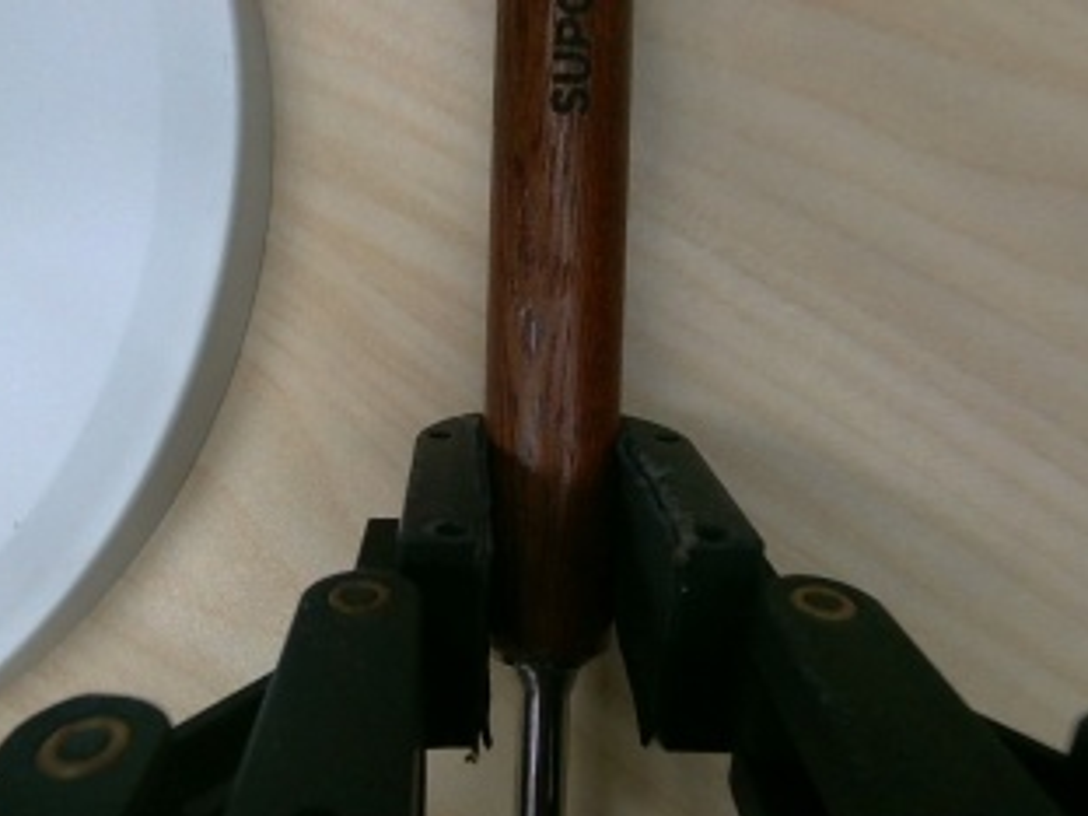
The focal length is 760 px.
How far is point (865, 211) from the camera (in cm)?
11.2
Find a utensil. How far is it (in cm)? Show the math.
Pixel: (557, 264)
Endpoints: (488, 415), (617, 419)
Apparent size = √((617 - 488)² + (419 - 415)²) = 129 px
Real size ≈ 1.4 cm
Distance from the camera = focal length · real size / apparent size = 760 · 1.4 / 129 = 8.2 cm
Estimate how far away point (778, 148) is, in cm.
11.3
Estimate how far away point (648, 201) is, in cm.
11.5
